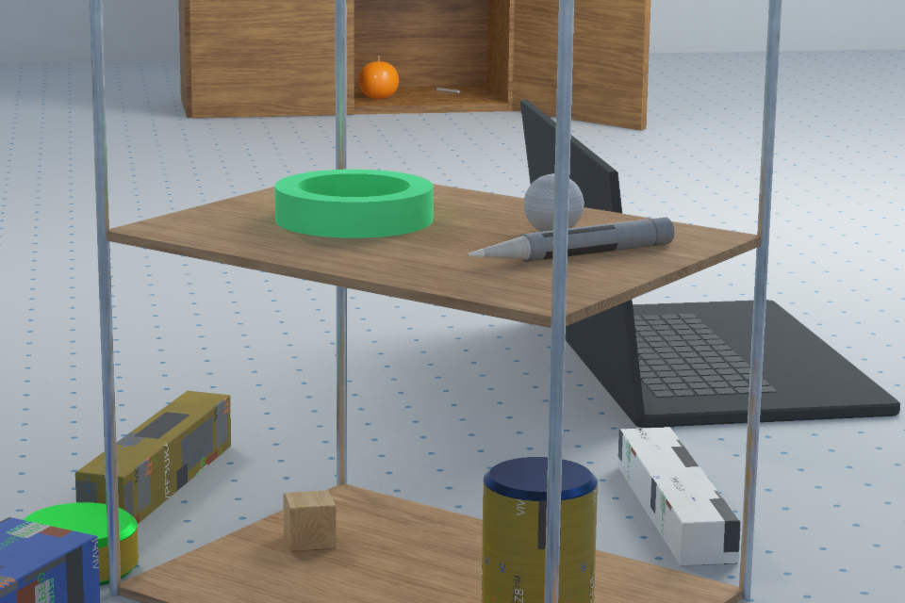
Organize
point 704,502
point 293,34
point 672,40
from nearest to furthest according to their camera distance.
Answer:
point 704,502 → point 293,34 → point 672,40

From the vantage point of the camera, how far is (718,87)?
357.6 centimetres

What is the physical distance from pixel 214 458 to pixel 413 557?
276mm

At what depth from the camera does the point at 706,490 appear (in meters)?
1.554

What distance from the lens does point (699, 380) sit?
1.891 meters

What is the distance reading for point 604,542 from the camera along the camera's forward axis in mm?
1542

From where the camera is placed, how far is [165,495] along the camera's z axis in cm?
161.1

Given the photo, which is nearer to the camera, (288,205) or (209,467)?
(288,205)

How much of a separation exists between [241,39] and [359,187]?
180.4 centimetres

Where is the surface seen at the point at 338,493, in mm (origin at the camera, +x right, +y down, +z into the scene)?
(-88, 149, 1616)

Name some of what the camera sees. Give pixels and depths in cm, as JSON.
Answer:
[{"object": "laptop", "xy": [699, 337], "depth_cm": 202.6}]

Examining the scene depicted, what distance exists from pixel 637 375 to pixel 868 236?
0.811m

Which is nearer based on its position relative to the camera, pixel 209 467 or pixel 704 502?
pixel 704 502

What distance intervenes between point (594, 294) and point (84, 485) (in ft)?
1.631

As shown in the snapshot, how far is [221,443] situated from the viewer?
1.716 m

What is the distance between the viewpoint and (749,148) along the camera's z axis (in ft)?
9.977

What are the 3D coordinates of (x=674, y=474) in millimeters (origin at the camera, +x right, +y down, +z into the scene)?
(170, 132, 1588)

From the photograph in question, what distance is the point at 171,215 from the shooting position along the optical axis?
1.416m
